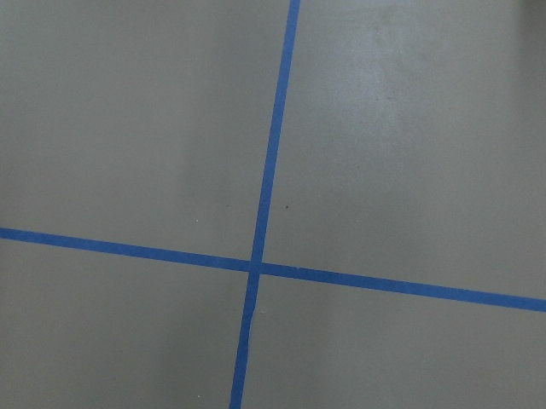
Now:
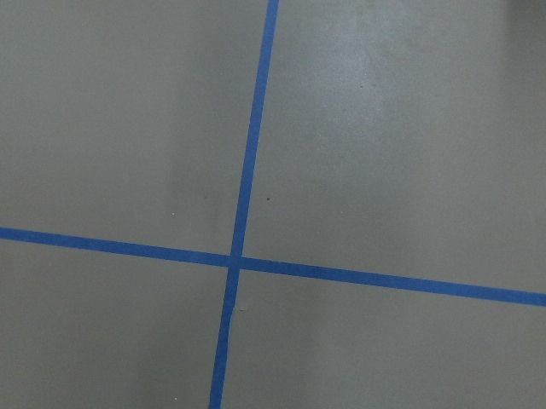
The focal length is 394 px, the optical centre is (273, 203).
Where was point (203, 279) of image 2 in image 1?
[225, 283]
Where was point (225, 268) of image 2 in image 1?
[246, 273]
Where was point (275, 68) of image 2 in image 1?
[293, 82]
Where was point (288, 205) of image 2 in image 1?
[306, 213]
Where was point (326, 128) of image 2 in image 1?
[342, 139]
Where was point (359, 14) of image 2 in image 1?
[375, 29]
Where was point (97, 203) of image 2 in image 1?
[125, 210]
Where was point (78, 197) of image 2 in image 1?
[107, 204]
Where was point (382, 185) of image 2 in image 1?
[397, 194]
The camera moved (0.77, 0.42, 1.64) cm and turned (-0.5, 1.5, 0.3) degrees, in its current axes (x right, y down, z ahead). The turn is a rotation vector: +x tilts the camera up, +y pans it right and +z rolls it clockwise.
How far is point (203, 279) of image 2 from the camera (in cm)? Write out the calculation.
In image 1: (225, 283)
Lens distortion: small
Without the rotation = (225, 283) rotated by (0.5, -1.5, -0.3) degrees = (215, 280)
Parallax in x = 215 - 203 = 12 px
Pixels from centre = 215 - 273 = -58 px
Depth = (focal length · move right - pixels from centre · move ahead) / parallax = (394 · 0.77 - (-58) · 1.64) / 12 = (303.38 - (-95.12)) / 12 = 398.5 / 12 = 33.2 cm
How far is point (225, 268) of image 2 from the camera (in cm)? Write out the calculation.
In image 1: (246, 273)
Lens distortion: small
Without the rotation = (246, 273) rotated by (0.5, -1.5, -0.3) degrees = (236, 270)
Parallax in x = 236 - 225 = 11 px
Pixels from centre = 236 - 273 = -37 px
Depth = (focal length · move right - pixels from centre · move ahead) / parallax = (394 · 0.77 - (-37) · 1.64) / 11 = (303.38 - (-60.68)) / 11 = 364.06 / 11 = 33.1 cm
